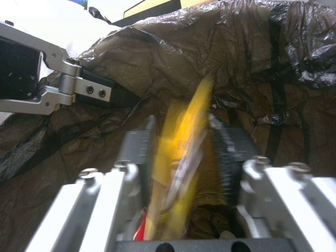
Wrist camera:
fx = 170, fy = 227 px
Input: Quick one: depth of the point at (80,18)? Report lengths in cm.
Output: approx. 44.9 centimetres
